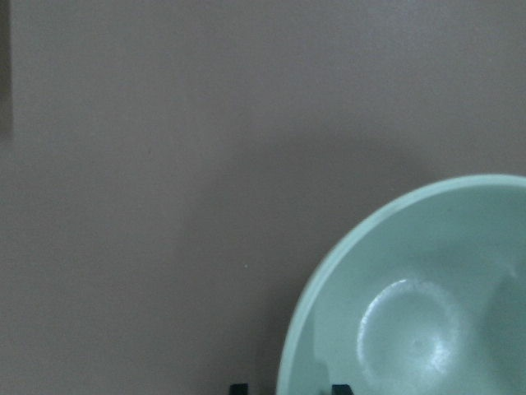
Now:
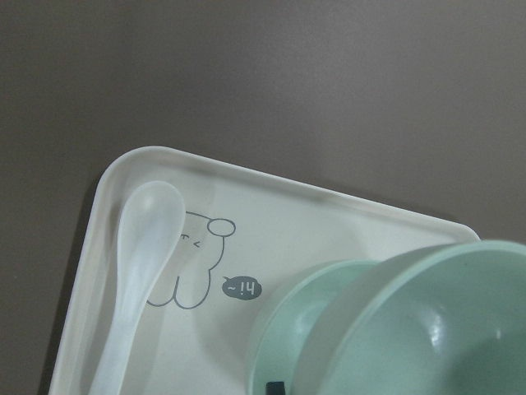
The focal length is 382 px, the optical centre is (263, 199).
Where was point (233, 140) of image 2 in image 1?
out of view
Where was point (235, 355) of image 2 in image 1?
out of view
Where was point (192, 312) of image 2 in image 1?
out of view
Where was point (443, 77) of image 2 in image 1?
out of view
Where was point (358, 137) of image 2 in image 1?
out of view
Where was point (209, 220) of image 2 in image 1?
out of view
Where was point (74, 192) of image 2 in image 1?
out of view
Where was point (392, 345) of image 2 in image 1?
out of view
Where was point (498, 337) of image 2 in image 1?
out of view
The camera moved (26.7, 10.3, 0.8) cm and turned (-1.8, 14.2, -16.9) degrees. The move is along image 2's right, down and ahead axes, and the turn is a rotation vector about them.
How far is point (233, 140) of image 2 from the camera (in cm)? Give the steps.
Same point in image 1: out of view, so can't triangulate
Depth by eye ≈ 25.8 cm
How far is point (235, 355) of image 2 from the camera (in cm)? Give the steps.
Same point in image 1: out of view, so can't triangulate
Depth by eye ≈ 26.2 cm
